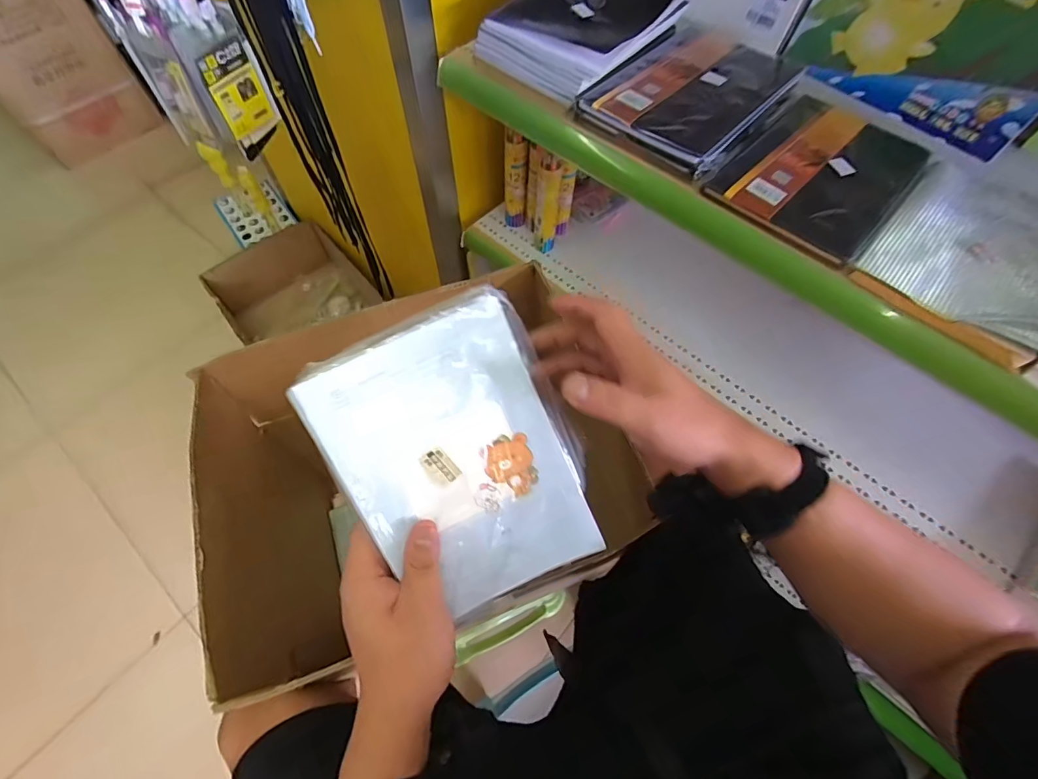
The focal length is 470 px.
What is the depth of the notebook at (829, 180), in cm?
46.7
